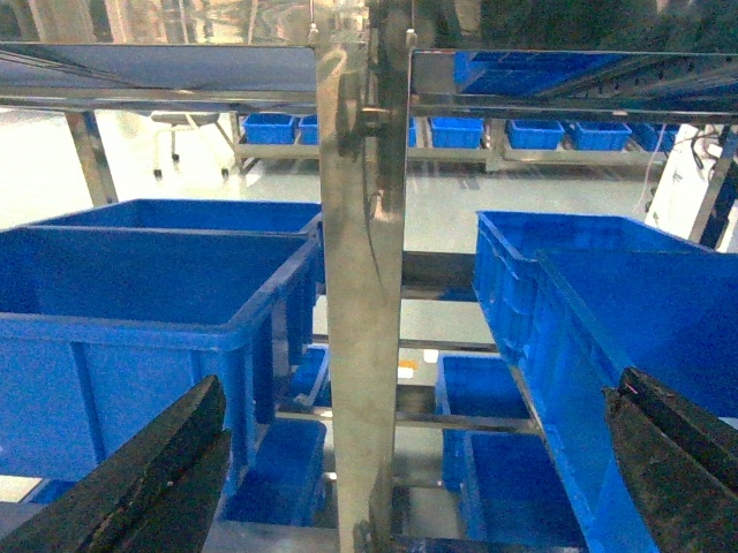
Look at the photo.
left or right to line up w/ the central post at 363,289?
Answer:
left
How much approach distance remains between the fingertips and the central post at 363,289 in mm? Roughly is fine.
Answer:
117
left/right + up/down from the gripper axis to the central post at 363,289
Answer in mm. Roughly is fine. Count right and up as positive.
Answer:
[-16, -45]
